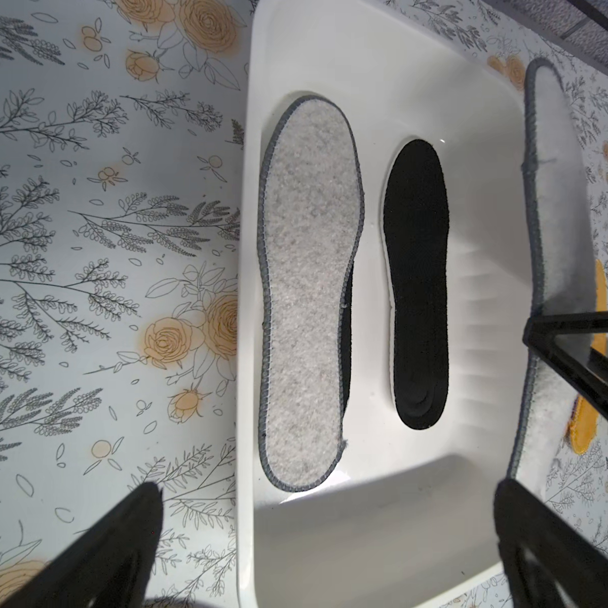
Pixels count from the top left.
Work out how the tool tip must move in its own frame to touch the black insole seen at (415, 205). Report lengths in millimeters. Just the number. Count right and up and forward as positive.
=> 80, 23, 239
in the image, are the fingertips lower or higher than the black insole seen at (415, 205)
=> lower
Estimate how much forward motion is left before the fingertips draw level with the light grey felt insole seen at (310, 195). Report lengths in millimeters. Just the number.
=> 185
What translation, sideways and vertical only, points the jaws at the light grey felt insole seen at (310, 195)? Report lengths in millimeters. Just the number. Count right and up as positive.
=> -9, 42
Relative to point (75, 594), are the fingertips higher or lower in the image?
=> higher
